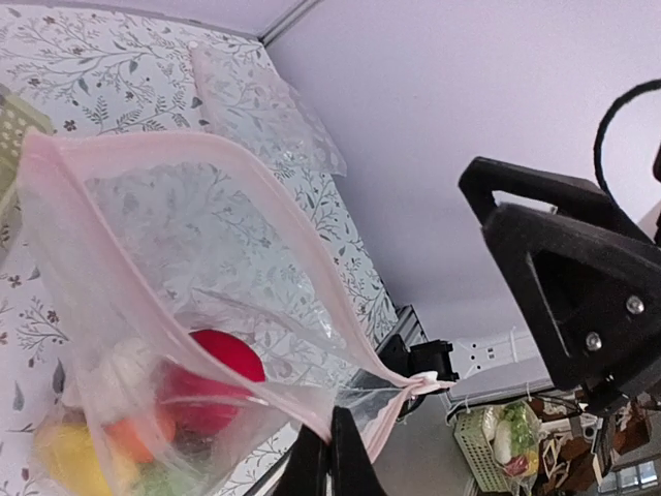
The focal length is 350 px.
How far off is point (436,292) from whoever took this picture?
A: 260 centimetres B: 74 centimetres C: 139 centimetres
B

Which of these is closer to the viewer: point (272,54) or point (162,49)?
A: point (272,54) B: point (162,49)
B

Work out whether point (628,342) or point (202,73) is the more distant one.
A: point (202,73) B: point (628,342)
A

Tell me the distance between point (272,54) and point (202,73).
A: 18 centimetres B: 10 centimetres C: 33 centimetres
C

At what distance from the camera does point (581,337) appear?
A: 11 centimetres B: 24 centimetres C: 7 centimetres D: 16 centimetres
A

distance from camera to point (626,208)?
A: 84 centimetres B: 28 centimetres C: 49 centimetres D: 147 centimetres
C

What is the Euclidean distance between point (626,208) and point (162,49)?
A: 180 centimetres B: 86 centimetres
B

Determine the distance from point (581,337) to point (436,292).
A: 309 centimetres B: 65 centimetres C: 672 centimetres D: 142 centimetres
B

